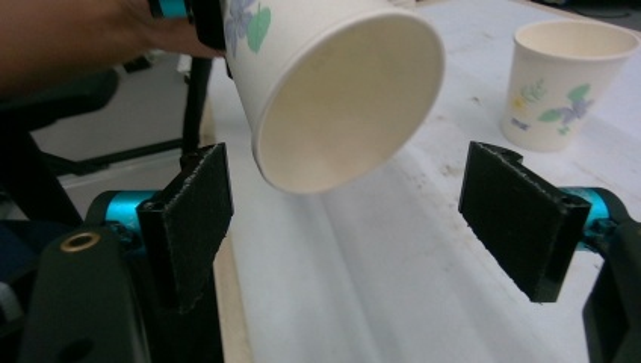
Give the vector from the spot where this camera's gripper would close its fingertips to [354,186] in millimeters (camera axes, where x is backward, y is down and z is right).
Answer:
(-144, -2, 18)

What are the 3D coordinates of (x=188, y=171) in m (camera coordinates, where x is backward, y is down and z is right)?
(-0.087, -0.002, -0.035)

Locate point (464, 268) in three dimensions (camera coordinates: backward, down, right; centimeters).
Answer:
(-19.5, 5.2, 8.6)

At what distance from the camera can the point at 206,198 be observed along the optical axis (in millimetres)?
89

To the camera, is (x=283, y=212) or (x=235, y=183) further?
(x=235, y=183)

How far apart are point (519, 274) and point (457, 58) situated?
38.3 cm

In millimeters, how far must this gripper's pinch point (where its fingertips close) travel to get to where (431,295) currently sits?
107

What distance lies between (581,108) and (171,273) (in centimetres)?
27.8

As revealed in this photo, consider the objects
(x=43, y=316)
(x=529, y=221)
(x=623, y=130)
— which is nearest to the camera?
(x=43, y=316)

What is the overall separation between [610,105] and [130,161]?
160.8 centimetres

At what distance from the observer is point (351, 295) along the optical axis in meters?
0.19

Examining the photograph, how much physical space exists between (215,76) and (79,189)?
1253mm

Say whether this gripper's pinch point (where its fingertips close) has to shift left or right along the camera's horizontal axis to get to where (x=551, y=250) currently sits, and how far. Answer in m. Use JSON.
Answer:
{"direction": "right", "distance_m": 0.043}

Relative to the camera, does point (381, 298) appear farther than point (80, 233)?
Yes

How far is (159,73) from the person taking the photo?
2.18 metres

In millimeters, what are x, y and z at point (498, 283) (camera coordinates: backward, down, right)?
(-186, 58, 101)

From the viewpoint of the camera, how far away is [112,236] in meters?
0.07

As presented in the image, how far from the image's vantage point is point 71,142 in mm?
1630

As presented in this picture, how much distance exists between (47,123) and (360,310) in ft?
1.35

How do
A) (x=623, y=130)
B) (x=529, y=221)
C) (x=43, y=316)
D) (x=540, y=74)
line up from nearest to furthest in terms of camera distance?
(x=43, y=316) → (x=529, y=221) → (x=540, y=74) → (x=623, y=130)

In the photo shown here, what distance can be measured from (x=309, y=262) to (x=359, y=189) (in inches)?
2.86

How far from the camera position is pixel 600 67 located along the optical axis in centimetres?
20.6

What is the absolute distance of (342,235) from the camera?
22.4 centimetres

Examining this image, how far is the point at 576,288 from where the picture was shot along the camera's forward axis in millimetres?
179

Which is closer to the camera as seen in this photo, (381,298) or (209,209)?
(209,209)

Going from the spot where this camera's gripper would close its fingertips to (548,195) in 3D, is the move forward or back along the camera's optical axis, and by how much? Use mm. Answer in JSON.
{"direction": "back", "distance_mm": 38}

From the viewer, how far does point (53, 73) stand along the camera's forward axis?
28.9 centimetres
